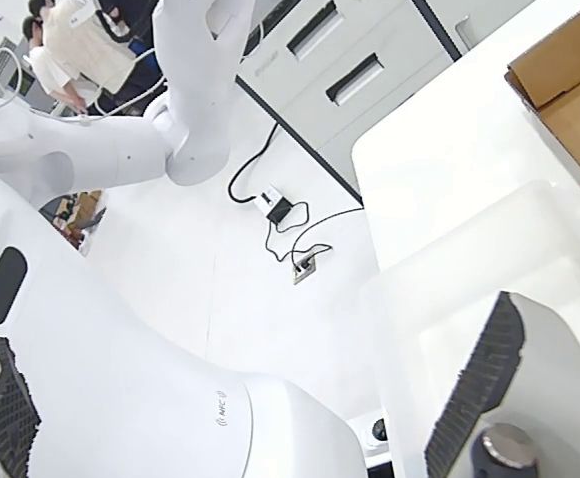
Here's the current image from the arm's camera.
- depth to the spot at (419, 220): 65cm
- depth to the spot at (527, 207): 44cm
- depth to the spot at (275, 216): 212cm
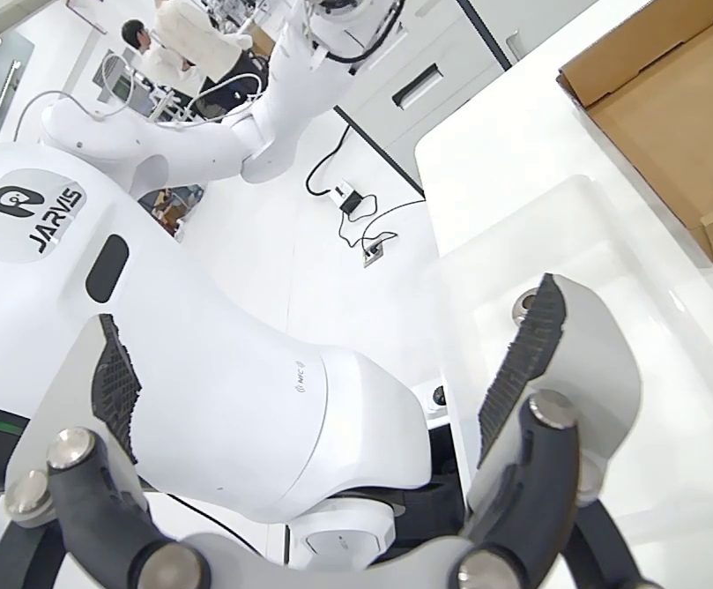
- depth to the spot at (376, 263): 182cm
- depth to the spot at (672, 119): 47cm
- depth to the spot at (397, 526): 55cm
